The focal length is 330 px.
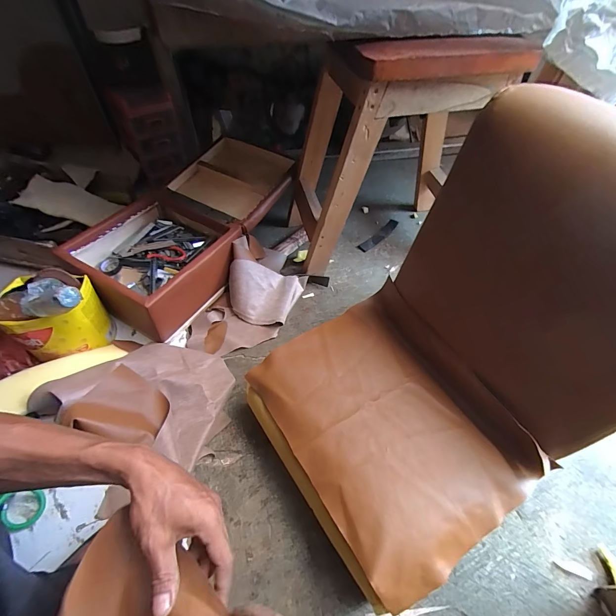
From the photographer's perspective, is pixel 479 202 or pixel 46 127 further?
pixel 46 127

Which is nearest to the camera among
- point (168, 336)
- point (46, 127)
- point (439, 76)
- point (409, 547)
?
point (409, 547)

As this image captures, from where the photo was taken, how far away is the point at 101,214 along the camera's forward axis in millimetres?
802

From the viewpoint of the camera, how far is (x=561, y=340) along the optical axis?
0.422m

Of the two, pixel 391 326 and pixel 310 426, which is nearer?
pixel 310 426

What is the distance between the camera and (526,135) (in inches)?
14.84

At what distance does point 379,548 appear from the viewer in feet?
1.310

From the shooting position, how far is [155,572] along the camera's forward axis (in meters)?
0.297

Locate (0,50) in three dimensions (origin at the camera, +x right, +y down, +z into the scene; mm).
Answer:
(-903, -756, 956)

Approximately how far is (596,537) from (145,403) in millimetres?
779

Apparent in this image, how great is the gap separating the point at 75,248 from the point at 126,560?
1.878ft

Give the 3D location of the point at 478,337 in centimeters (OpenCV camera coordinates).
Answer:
(25.9, 4.5, 49.4)

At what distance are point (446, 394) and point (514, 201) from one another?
296mm

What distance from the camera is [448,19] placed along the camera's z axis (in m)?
0.460

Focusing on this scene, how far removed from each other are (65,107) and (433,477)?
139.7 centimetres

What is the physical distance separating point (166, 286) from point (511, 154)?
22.78 inches

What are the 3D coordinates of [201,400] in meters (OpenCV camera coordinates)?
(-0.201, 0.174, 0.614)

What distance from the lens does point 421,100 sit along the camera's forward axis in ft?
1.799

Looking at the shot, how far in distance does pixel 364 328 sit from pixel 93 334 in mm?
518

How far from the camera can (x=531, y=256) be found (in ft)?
1.449

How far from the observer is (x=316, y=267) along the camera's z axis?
80.4cm

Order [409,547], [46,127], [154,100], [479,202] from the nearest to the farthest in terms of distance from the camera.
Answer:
[409,547]
[479,202]
[154,100]
[46,127]

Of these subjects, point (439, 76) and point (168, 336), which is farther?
point (168, 336)
